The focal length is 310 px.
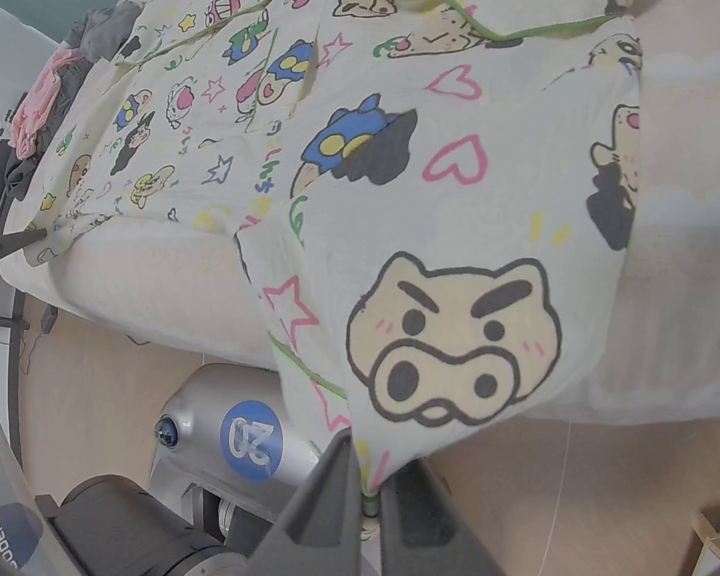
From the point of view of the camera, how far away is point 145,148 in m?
0.21

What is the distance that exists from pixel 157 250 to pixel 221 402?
0.826ft

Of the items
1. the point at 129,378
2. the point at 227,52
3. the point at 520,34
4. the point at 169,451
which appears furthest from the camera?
the point at 129,378

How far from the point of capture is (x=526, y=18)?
0.10 meters

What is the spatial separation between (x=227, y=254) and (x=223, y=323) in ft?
0.13

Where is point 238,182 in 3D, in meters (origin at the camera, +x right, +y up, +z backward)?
(-0.069, 0.060, -0.163)

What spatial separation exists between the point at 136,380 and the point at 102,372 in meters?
0.29

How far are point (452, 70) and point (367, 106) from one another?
43 millimetres

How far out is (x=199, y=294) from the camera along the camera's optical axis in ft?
0.55

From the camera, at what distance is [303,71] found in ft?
0.49

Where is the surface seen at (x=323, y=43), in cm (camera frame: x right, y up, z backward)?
(-2.2, 14.2, -14.8)

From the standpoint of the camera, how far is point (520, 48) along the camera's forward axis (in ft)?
0.35

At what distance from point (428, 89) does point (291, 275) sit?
0.10m

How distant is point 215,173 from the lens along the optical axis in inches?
6.71

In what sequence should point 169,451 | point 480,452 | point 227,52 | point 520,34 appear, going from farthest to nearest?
point 480,452 > point 169,451 > point 227,52 > point 520,34

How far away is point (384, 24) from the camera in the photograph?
0.439ft

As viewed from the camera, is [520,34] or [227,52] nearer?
[520,34]

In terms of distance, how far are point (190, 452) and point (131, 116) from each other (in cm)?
42.2

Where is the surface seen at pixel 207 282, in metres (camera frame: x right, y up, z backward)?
(-0.086, 0.002, -0.164)

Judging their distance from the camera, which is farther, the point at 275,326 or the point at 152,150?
the point at 152,150

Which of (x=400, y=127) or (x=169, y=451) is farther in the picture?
(x=169, y=451)

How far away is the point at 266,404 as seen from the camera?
1.135ft

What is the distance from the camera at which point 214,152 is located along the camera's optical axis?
0.555 feet
